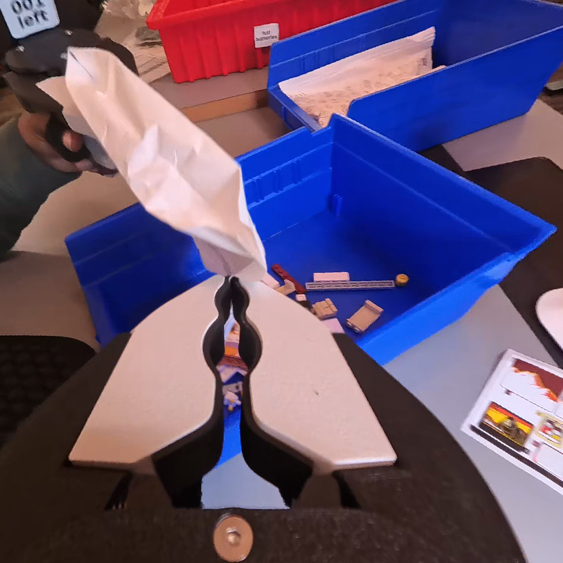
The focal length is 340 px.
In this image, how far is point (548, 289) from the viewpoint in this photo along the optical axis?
329 mm

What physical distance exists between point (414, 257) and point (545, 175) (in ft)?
0.685

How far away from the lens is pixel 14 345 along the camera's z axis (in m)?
0.295

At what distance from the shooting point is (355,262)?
1.184 feet

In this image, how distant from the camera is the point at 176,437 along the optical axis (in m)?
0.064

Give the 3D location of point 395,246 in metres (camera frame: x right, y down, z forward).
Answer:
(0.105, -0.032, 0.348)

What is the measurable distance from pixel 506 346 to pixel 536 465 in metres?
0.089

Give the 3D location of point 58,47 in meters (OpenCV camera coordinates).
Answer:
(-0.174, -0.180, 0.251)

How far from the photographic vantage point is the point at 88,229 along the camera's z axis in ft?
0.894

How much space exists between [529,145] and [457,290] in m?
0.351

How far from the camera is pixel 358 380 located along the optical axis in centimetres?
8.3

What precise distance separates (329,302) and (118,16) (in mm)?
1180

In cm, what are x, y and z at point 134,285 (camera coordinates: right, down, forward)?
(-15.1, 0.5, 32.5)

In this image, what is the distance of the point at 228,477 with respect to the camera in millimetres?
238

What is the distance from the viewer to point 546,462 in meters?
0.242

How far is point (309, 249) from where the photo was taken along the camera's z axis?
0.378 m

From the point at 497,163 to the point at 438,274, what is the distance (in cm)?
21.2

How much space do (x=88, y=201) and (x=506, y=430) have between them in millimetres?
537
